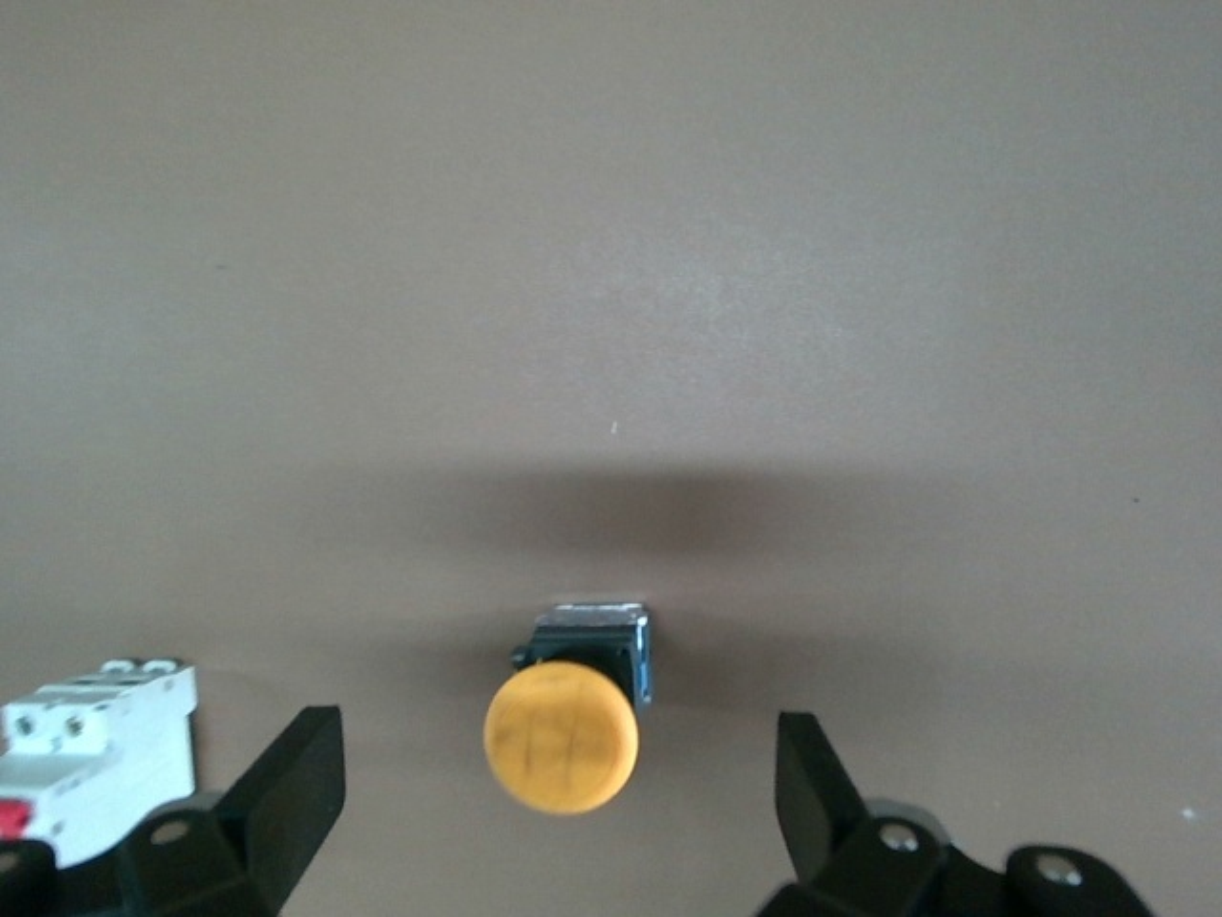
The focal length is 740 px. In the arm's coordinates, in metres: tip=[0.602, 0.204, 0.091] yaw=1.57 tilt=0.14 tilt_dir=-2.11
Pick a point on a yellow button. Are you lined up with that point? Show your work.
Yellow button: at (562, 740)
Spot straight below the gripper: (582, 695)
Offset right in the picture ≈ -0.005 m
Offset up in the picture ≈ -0.011 m
Picture right, in the arm's axes = (cos(yaw), sin(yaw)) = (cos(1.57), sin(1.57)) = (0.001, 1.000)
Picture up, in the arm's axes = (-sin(yaw), cos(yaw)) = (-1.000, 0.001)
Move = offset right × picture right + offset up × picture up = -0.005 × (0.001, 1.000) + (-0.011) × (-1.000, 0.001) = (0.011, -0.005) m
Goal = tip + move = (0.602, 0.204) + (0.011, -0.005) = (0.613, 0.199) m
Length of the move = √(0.011² + (-0.005)²) = 0.012 m
Lined up (within 0.02 m)? 0.012 < 0.02, so yes
